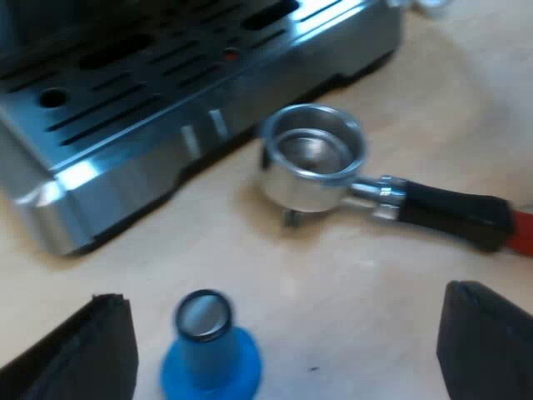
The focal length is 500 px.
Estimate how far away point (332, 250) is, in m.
0.315
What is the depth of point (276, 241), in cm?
31.8
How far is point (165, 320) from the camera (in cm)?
28.1
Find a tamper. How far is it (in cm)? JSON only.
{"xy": [208, 346], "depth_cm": 20.3}
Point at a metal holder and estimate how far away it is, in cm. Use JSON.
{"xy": [315, 158], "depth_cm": 30.2}
